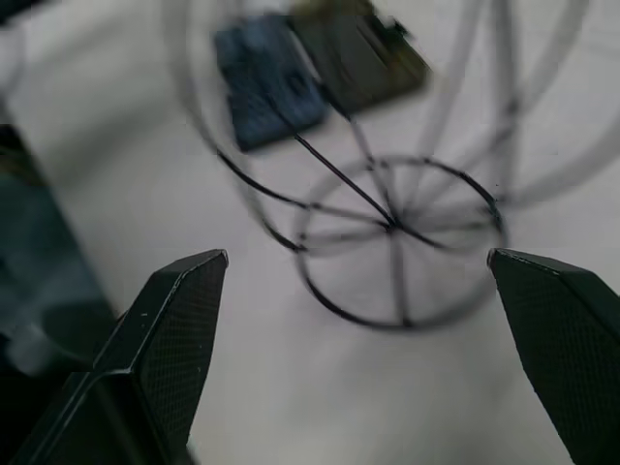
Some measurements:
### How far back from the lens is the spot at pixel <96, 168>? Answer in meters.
0.327 metres

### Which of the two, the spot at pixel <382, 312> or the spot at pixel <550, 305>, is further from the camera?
the spot at pixel <382, 312>

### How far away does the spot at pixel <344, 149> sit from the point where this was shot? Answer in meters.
0.278 metres

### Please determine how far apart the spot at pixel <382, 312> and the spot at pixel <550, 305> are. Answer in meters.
0.129 metres

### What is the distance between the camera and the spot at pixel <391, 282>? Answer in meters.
0.211 metres

